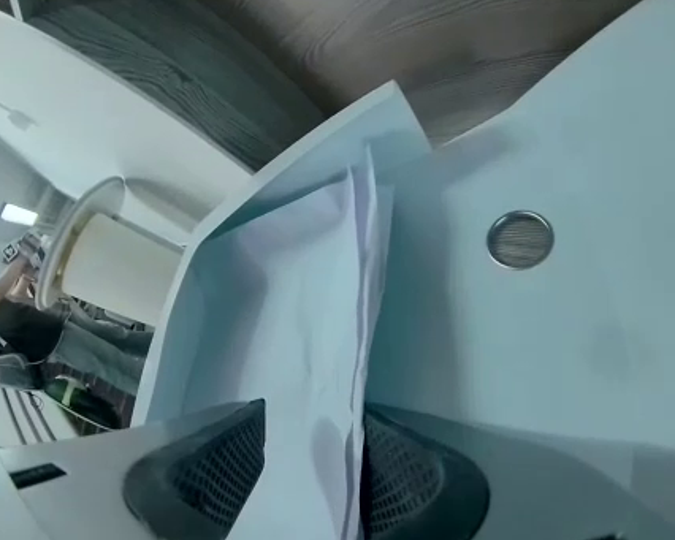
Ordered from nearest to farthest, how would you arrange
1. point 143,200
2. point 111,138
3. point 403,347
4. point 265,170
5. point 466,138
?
point 403,347 < point 466,138 < point 265,170 < point 111,138 < point 143,200

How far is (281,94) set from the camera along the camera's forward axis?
0.236 meters

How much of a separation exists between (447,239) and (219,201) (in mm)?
789

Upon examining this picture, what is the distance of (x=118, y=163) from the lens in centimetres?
64.0

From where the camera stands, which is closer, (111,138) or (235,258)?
(235,258)

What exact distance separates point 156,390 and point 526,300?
0.219 m

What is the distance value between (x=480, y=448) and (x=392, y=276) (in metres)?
0.088

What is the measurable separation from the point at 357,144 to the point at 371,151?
0.010 metres

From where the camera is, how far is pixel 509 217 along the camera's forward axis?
10.0cm

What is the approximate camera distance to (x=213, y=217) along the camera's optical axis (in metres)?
0.192

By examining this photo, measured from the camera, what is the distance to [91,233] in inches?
18.75

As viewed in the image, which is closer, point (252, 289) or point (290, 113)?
point (252, 289)

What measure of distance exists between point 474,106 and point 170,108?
0.803 ft

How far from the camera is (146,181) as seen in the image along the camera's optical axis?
2.453 ft

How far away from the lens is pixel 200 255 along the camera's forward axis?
178mm

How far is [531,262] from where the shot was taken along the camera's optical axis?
0.284 feet

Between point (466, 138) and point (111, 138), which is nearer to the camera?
point (466, 138)

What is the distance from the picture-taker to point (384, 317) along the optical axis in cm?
11.9

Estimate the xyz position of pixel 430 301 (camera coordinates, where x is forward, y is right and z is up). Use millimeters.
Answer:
(109, 43, -14)

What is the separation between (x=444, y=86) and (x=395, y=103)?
0.349 feet

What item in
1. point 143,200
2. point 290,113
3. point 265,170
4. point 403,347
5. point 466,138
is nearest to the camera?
point 403,347

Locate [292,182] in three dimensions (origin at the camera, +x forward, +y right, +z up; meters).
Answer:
(0.160, -0.030, 0.061)

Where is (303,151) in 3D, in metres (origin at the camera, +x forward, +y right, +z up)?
(0.144, -0.020, 0.076)
